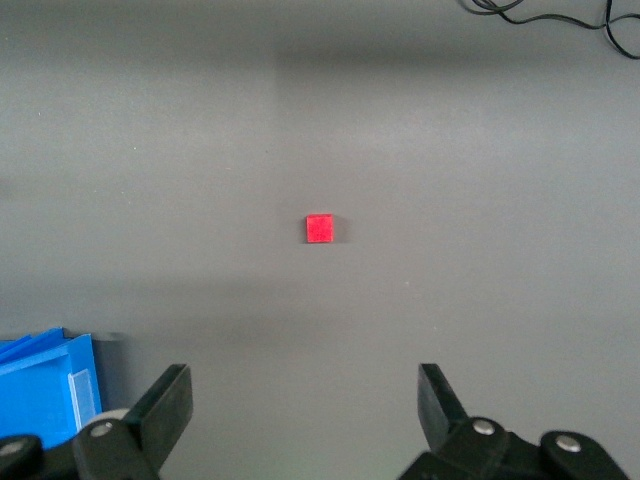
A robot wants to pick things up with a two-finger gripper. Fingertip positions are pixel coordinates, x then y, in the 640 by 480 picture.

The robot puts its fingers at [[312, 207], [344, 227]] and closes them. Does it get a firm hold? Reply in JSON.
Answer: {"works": false, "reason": "slips"}

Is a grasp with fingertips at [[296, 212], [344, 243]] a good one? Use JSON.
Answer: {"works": true}

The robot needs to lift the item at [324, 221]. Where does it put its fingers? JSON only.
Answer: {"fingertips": [[301, 229], [338, 226]]}

